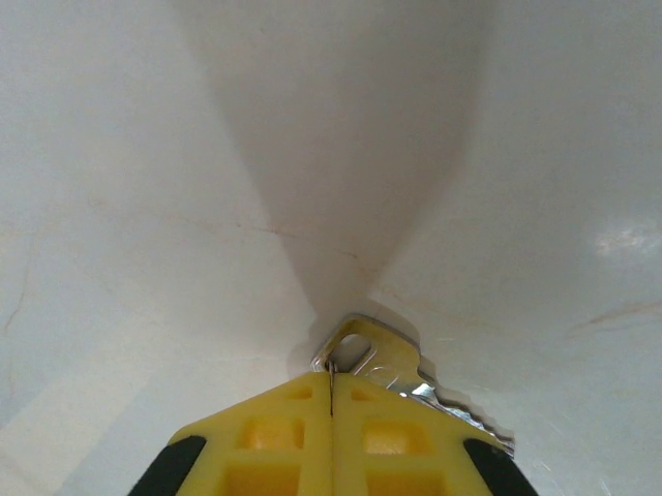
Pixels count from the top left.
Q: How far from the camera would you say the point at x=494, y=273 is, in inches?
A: 2.9 inches.
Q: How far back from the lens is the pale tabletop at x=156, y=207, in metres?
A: 0.090 metres.
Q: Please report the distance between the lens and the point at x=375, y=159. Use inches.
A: 2.8 inches.
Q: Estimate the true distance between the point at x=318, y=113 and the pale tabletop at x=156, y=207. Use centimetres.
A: 4.4 centimetres.
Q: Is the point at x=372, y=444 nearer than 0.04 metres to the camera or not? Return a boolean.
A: False
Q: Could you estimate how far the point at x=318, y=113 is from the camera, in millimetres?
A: 69 millimetres.
